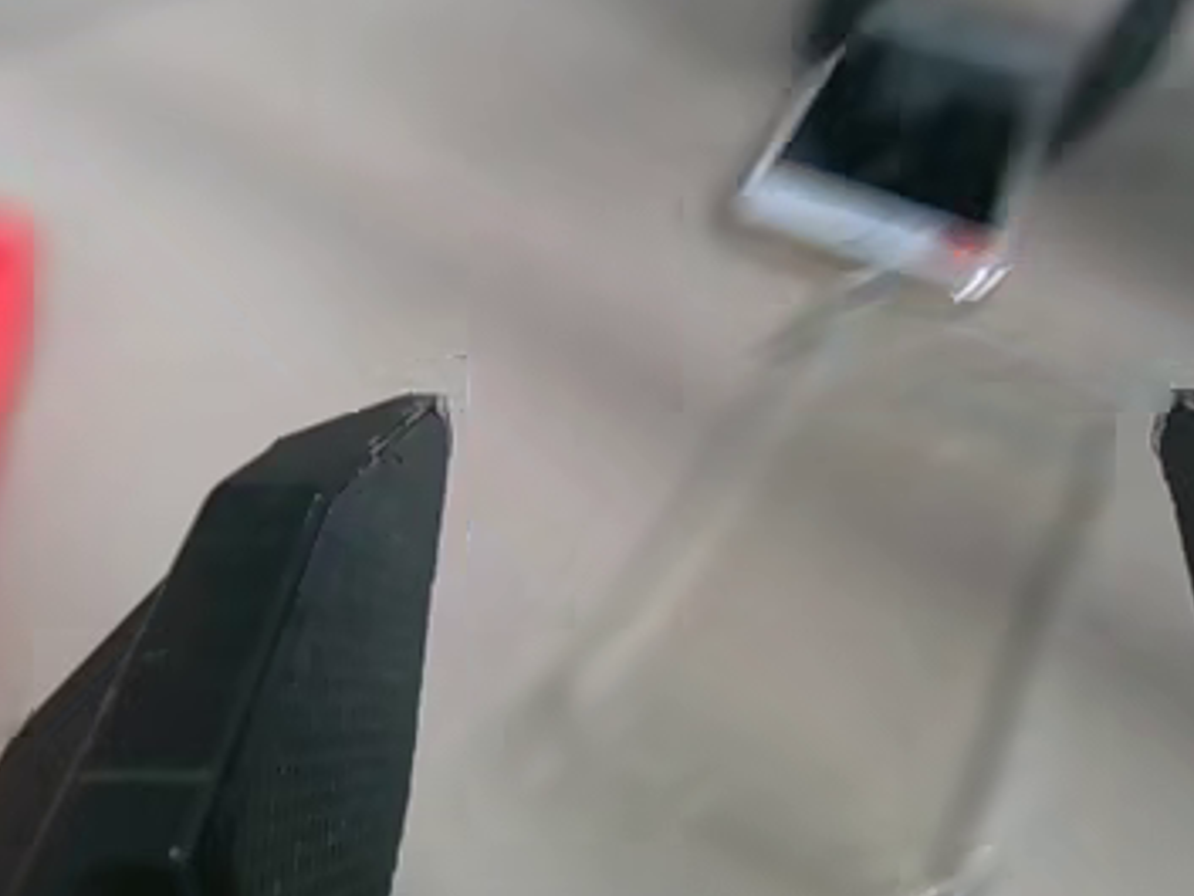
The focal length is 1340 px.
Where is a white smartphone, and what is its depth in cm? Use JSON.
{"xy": [904, 153], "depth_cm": 30.2}
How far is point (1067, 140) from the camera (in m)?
0.32
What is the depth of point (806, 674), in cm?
19.0
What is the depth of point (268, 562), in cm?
7.0
